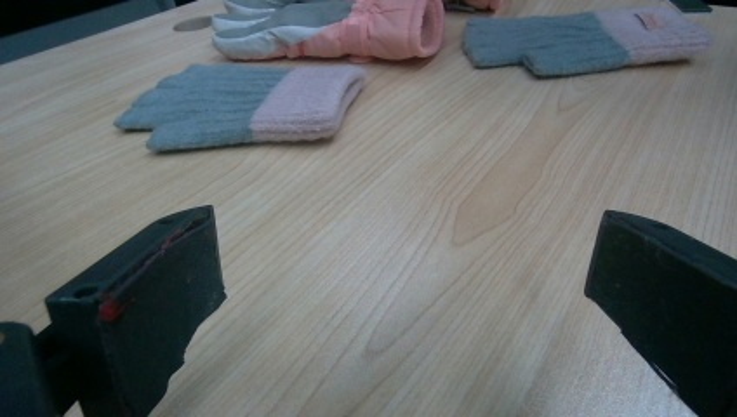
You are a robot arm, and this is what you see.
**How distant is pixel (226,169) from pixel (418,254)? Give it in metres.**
0.121 m.

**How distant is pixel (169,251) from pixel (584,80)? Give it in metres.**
0.274 m.

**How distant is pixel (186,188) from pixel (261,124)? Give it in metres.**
0.056 m.

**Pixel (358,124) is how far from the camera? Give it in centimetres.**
23.6 cm.

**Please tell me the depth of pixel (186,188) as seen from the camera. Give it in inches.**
8.0 in.

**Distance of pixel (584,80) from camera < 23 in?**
Yes.

